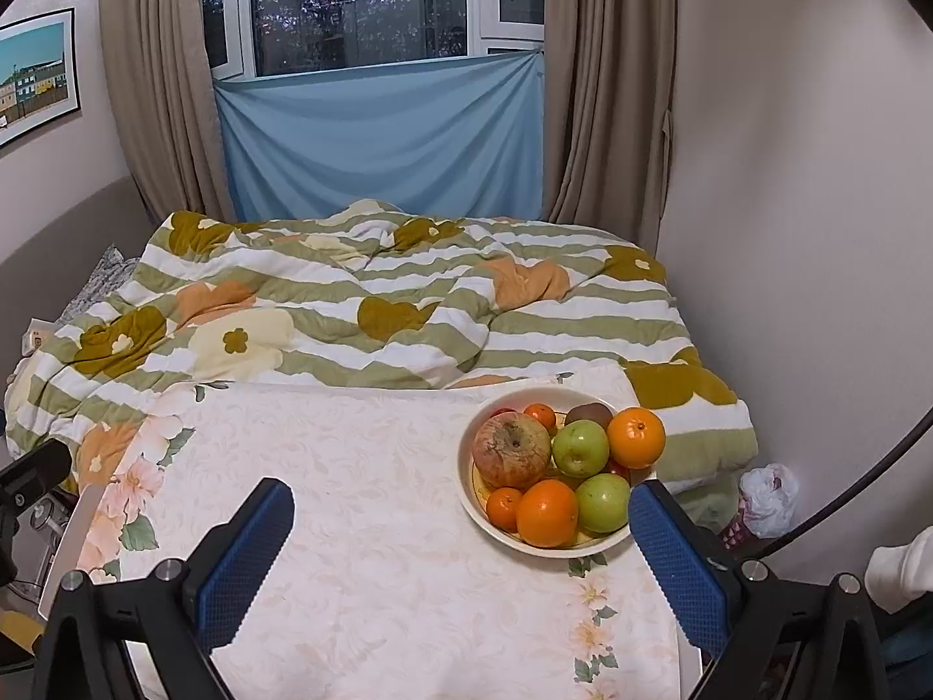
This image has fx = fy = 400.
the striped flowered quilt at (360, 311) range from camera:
85.7 centimeters.
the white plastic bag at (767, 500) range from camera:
59.5 centimeters.
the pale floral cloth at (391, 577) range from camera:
31.6 centimeters.
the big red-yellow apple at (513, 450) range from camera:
34.3 centimeters.
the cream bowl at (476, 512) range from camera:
33.0 centimeters.
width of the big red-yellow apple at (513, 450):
7.1 centimeters.
